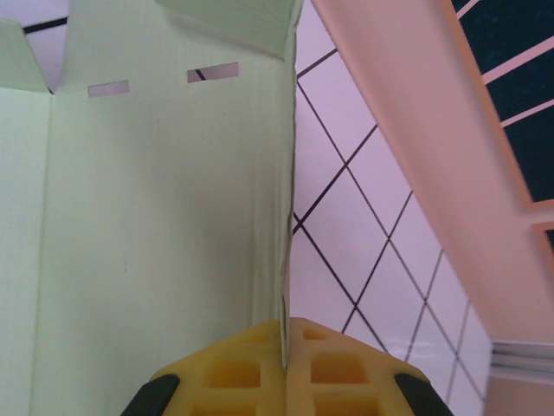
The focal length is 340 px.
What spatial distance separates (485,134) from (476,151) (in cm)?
2.2

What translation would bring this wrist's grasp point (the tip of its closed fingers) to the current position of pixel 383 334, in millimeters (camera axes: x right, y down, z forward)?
(105, 89, 248)

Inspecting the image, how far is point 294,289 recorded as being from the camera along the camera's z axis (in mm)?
274

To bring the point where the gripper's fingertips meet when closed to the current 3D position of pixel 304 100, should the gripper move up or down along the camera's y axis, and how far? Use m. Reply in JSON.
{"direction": "up", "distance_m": 0.141}

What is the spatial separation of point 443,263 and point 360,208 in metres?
0.193

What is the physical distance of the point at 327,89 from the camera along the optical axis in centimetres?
36.0

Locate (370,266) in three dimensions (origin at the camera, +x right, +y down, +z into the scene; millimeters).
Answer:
(97, 56, 350)

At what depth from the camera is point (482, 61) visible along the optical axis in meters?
0.352

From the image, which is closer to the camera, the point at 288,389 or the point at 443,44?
the point at 288,389

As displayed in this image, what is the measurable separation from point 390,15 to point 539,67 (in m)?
0.156

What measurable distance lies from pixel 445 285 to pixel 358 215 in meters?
0.200

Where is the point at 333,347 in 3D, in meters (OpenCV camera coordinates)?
(0.012, 0.029, 0.073)

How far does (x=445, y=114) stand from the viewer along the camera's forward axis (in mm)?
399

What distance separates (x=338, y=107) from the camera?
0.367 metres

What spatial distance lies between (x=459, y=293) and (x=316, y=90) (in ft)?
1.153

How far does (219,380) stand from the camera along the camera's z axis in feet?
0.229

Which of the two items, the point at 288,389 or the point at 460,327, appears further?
the point at 460,327

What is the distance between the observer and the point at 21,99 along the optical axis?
14.7 cm

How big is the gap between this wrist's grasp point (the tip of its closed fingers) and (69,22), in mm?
209

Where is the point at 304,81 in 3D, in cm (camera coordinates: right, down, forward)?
(2.7, -12.8, 33.5)

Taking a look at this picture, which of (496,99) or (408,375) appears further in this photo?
(496,99)

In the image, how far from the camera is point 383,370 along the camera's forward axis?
0.210 feet

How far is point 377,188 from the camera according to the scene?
0.389 meters

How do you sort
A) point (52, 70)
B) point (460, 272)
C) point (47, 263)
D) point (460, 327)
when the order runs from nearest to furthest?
point (47, 263) → point (52, 70) → point (460, 327) → point (460, 272)

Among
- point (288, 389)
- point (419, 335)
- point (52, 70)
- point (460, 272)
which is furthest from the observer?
point (460, 272)

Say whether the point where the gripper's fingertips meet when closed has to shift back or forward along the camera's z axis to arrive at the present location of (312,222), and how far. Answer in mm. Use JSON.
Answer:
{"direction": "forward", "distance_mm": 211}

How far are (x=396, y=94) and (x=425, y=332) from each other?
286mm
